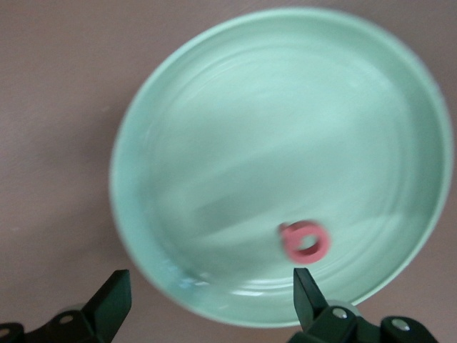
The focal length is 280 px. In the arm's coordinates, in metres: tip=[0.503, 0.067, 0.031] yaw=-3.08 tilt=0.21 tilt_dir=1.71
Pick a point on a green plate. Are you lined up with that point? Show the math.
Green plate: at (290, 114)
Spot straight below the gripper: (213, 243)
Offset right in the picture ≈ 0.050 m
Offset up in the picture ≈ 0.088 m
Picture right, in the arm's axes = (cos(yaw), sin(yaw)) = (cos(-3.08), sin(-3.08)) = (-0.998, -0.062)
Picture up, in the arm's axes = (-sin(yaw), cos(yaw)) = (0.062, -0.998)
Move = offset right * picture right + offset up * picture up = 0.050 * (-0.998, -0.062) + 0.088 * (0.062, -0.998) = (-0.044, -0.091) m
New position = tip + move = (0.503, 0.067) + (-0.044, -0.091) = (0.459, -0.024) m
Distance to move = sqrt((-0.044)^2 + (-0.091)^2) = 0.101 m
Lined up (within 0.02 m)? 0.101 >= 0.02, so no
